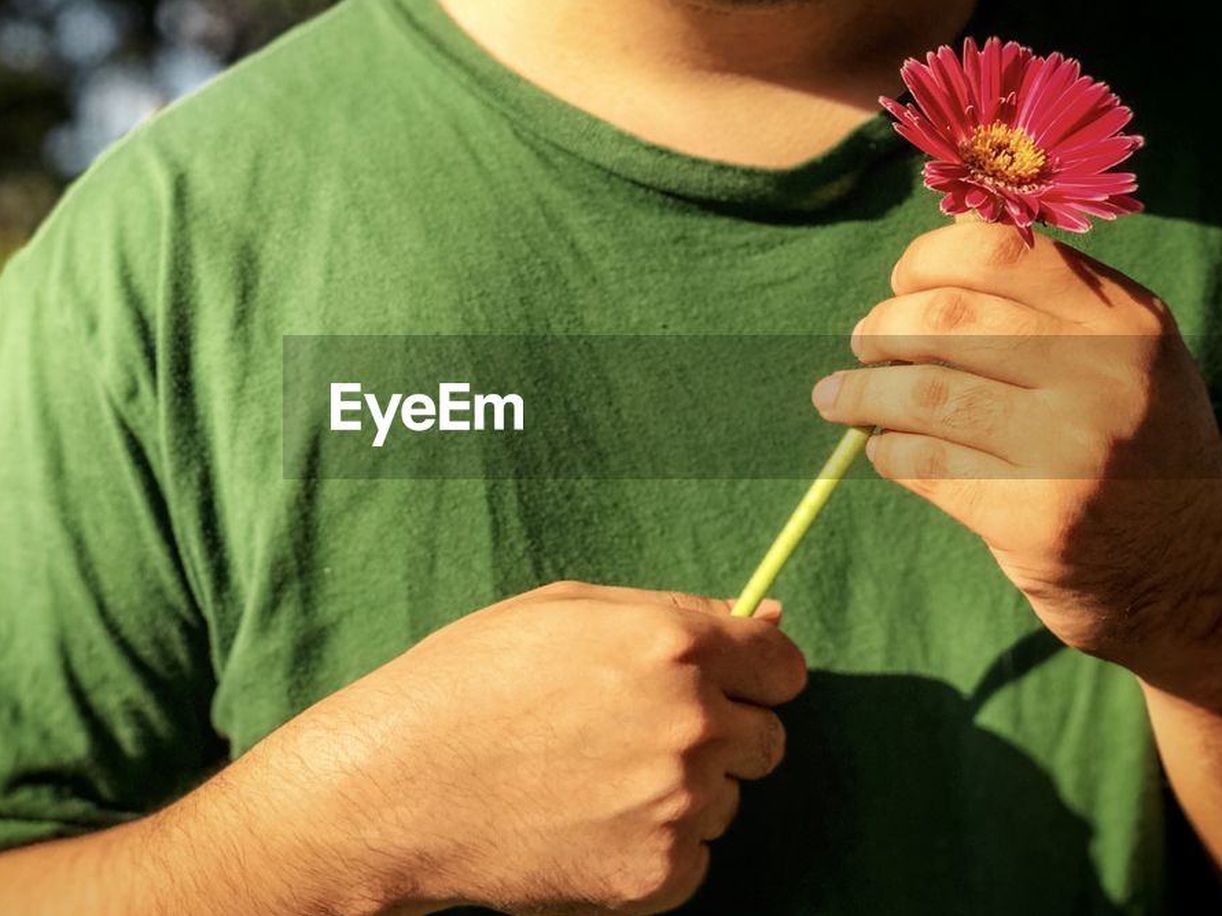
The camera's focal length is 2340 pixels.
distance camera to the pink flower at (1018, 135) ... 67.8 cm
